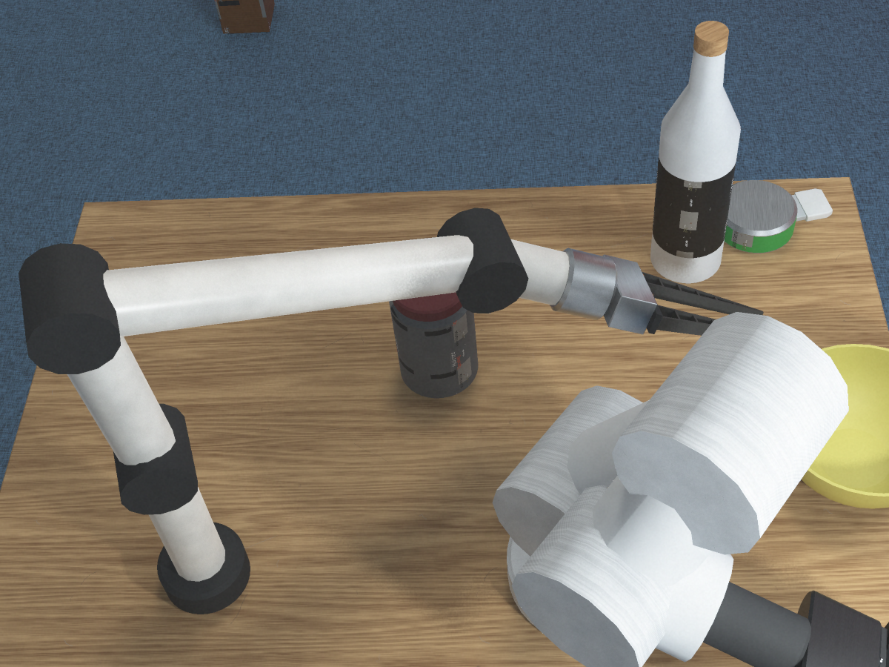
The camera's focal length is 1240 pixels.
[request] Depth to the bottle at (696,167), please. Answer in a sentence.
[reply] In this image, the depth of the bottle at (696,167) is roughly 1.19 m.
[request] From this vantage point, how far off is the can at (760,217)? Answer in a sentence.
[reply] In this image, the depth of the can at (760,217) is roughly 1.33 m.
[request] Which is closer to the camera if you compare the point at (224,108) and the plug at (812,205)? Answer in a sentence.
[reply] Between the point at (224,108) and the plug at (812,205), the one more in the foreground is the plug at (812,205).
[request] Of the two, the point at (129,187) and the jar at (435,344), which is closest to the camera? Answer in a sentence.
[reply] Measured from the camera, the closer of the point at (129,187) and the jar at (435,344) is the jar at (435,344).
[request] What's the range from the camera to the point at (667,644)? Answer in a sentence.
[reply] The range from the camera to the point at (667,644) is 0.88 m.
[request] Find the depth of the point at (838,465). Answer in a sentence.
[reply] The z-distance from the camera to the point at (838,465) is 1.17 m.
